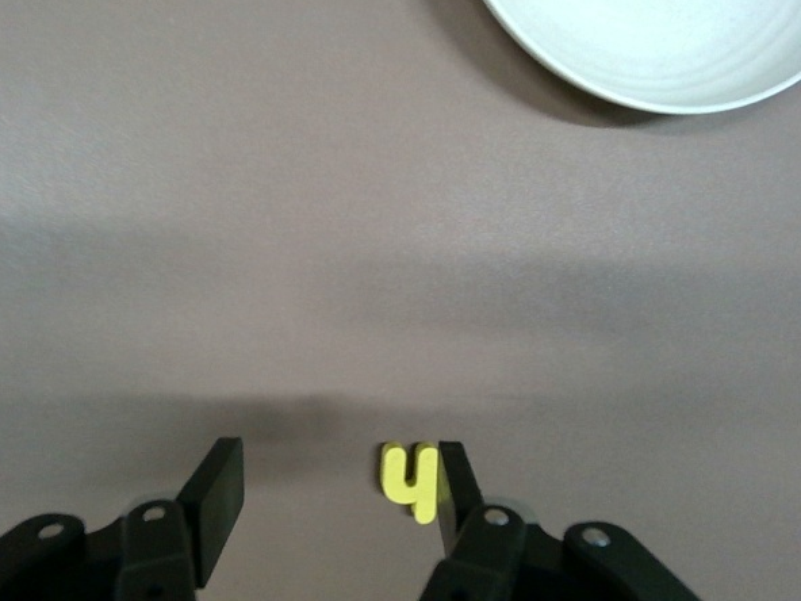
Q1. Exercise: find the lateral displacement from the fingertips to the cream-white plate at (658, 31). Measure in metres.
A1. My estimate is 0.13 m to the right.

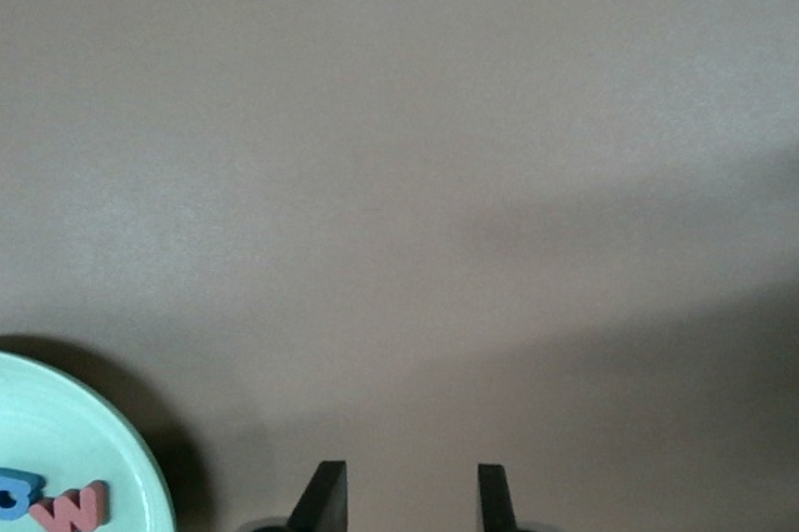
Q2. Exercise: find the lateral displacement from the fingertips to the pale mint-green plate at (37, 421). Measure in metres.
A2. My estimate is 0.20 m to the left.

